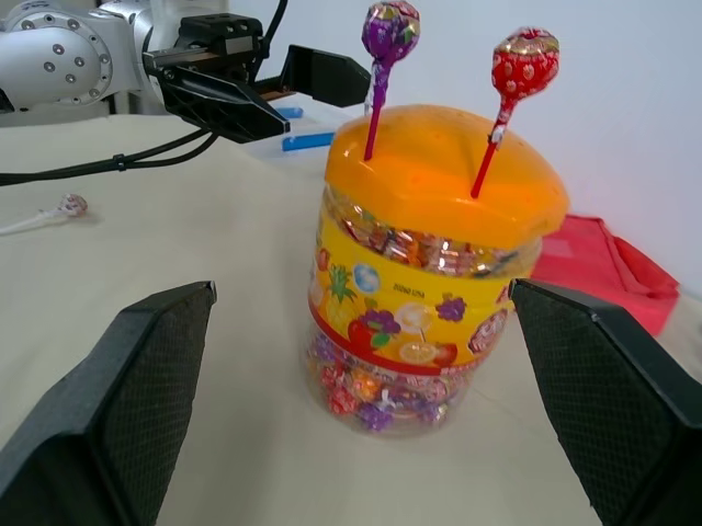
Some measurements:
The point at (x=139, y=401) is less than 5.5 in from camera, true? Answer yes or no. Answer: Yes
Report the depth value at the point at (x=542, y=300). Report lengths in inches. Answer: About 3.5 in
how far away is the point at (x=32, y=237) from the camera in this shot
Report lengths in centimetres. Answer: About 44.1 cm
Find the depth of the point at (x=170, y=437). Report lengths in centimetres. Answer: About 7.5 cm
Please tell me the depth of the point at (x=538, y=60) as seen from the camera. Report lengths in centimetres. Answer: About 17.6 cm
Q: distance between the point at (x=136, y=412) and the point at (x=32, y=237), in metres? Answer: About 0.476 m
